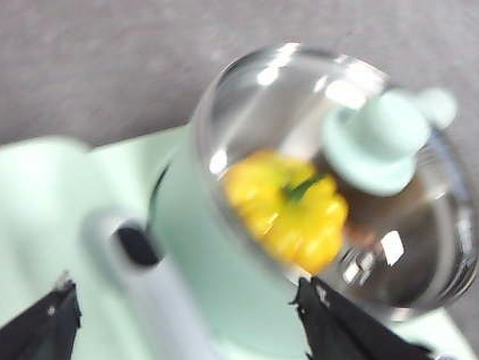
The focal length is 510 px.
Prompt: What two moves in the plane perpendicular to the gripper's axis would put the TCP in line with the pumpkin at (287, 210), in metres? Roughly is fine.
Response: Move the gripper 0.05 m right and 0.05 m down.

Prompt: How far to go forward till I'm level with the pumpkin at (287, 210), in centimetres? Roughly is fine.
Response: Something like 15 cm.

